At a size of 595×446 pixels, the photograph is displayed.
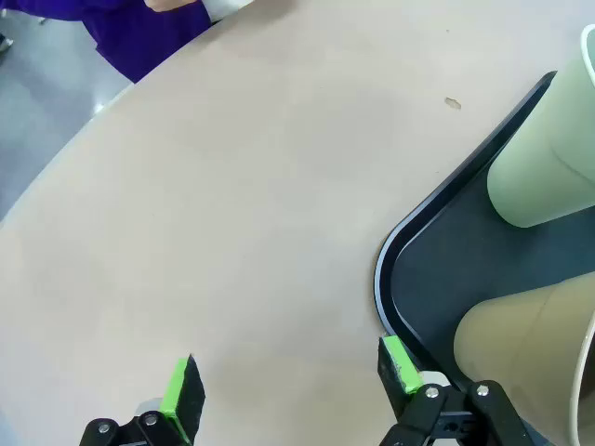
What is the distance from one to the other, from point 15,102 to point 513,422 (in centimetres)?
241.4

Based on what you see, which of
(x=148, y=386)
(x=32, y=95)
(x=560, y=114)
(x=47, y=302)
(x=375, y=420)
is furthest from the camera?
(x=32, y=95)

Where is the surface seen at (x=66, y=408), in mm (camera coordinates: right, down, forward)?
(-218, 173, 240)

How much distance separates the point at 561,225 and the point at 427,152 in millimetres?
140

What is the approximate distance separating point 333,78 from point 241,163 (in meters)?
0.11

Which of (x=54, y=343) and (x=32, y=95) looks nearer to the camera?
(x=54, y=343)

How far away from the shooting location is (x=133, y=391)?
238 mm

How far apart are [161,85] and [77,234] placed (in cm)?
16.4

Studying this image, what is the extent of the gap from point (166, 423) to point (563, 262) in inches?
11.94

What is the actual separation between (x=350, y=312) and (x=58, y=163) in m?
0.32

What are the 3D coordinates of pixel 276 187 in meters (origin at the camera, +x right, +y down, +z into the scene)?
(-0.012, -0.032, 0.260)

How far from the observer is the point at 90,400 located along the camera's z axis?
0.784 feet

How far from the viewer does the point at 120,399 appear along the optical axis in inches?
9.37

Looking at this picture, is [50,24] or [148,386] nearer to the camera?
[148,386]

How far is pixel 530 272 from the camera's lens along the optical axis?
22.4cm

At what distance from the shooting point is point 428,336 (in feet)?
0.74

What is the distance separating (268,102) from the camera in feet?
0.90

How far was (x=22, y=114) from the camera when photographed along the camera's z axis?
1447 millimetres

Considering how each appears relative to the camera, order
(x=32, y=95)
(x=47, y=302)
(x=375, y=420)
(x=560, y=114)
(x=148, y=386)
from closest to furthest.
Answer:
(x=560, y=114), (x=375, y=420), (x=148, y=386), (x=47, y=302), (x=32, y=95)

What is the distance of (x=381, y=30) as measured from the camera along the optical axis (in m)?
0.28

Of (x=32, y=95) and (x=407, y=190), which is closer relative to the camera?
(x=407, y=190)

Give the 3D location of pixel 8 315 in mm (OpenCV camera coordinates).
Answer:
(-309, 94, 264)

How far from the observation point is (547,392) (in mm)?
100
